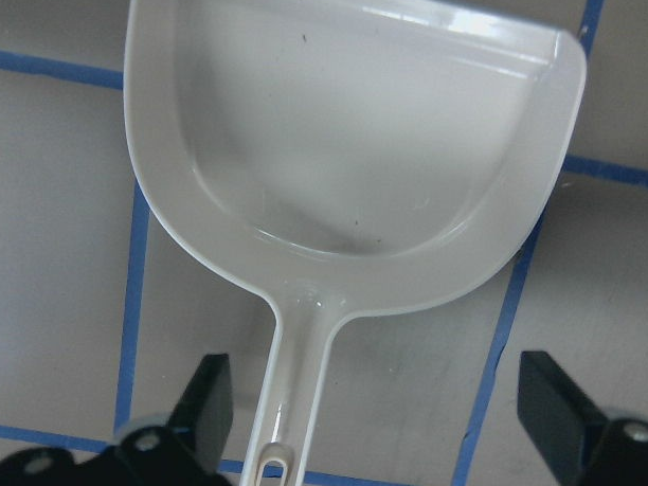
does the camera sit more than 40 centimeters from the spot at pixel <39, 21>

No

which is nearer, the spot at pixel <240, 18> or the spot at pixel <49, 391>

The spot at pixel <240, 18>

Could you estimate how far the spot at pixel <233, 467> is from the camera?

About 34.3 centimeters

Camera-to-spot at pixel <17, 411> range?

About 33.1 centimeters

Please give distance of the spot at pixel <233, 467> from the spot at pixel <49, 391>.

About 13.1 centimeters

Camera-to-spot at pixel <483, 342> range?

About 32.2 centimeters

